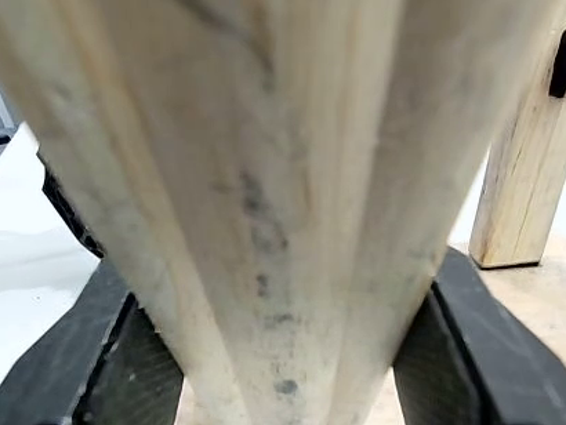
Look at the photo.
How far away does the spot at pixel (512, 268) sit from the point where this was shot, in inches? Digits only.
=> 9.5
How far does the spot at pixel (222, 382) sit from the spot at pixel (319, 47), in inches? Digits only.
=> 2.6
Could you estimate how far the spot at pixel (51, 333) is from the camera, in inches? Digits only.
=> 2.4
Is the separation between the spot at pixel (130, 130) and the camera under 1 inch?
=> Nope.
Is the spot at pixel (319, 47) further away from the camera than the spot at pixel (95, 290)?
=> Nope.
